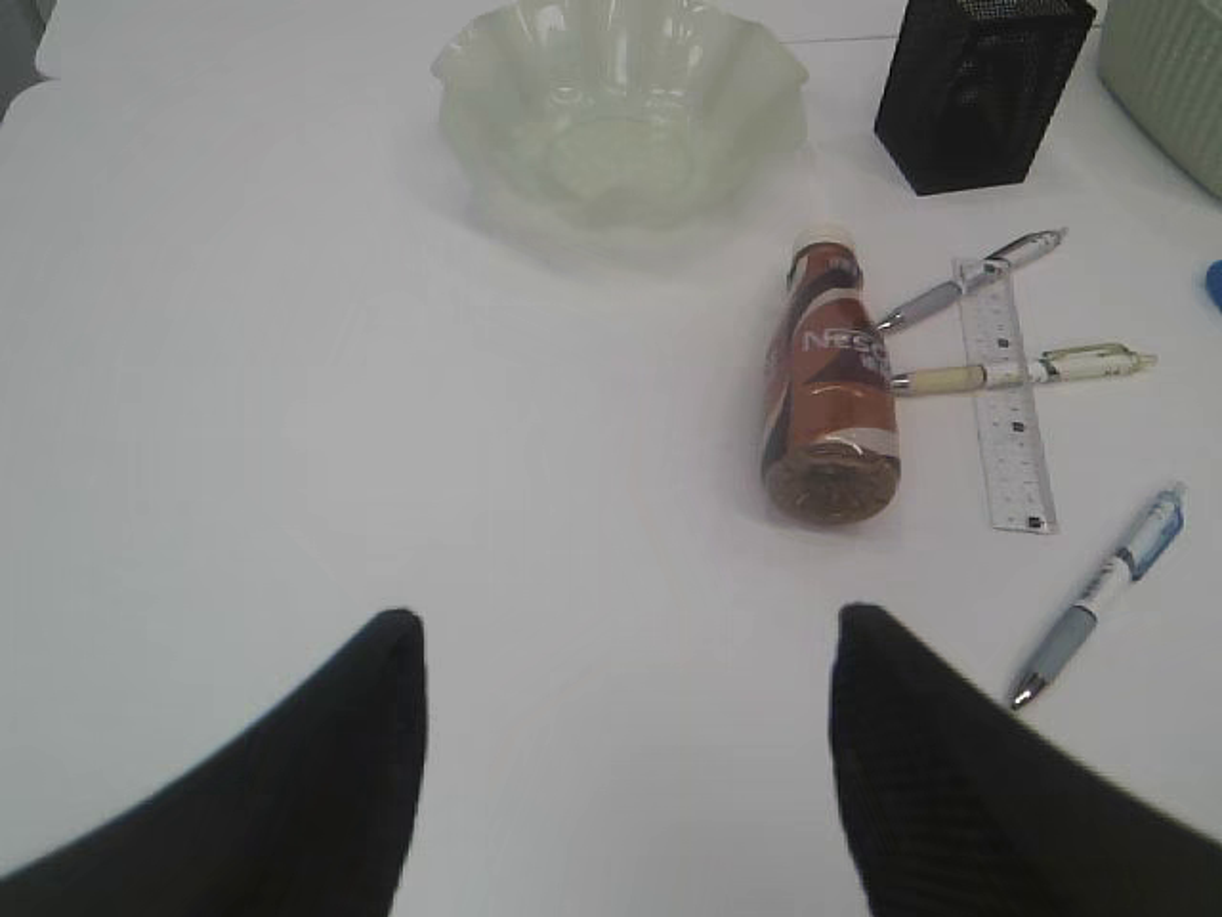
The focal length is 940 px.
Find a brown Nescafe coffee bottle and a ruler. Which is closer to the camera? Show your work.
Brown Nescafe coffee bottle: pixel (829, 434), depth ≈ 37.4 cm
Ruler: pixel (1007, 421), depth ≈ 45.0 cm
Comparison: 37.4 < 45.0
Closer: brown Nescafe coffee bottle
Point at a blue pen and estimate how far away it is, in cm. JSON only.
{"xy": [1159, 524], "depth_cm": 41.1}
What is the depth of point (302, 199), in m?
0.549
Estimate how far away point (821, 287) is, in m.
0.446
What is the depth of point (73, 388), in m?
0.454
